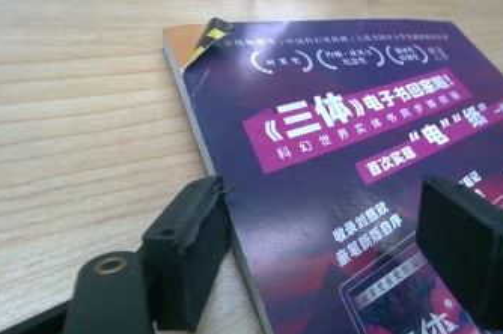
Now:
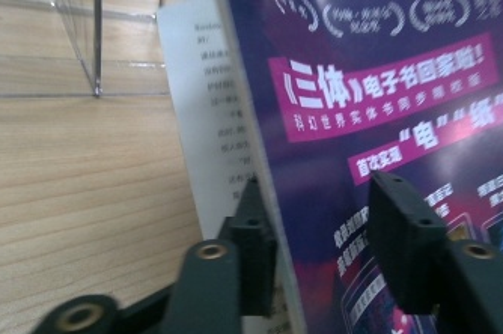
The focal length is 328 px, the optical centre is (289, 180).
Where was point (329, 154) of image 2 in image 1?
moved
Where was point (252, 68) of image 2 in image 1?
moved
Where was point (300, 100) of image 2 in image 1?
moved
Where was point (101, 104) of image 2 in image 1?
out of view
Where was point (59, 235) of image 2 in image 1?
[29, 126]
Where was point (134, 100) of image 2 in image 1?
out of view
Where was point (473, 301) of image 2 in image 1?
on the gripper
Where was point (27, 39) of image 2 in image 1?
out of view
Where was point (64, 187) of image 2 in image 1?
[47, 72]
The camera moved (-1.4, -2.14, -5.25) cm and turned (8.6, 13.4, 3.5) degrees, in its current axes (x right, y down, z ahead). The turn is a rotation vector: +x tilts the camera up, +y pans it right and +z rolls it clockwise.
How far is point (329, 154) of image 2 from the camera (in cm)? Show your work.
Match in image 1: it moved, so can't triangulate
Estimated depth ≈ 10.3 cm
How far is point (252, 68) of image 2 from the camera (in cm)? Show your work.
Match in image 1: it moved, so can't triangulate
Estimated depth ≈ 8.7 cm
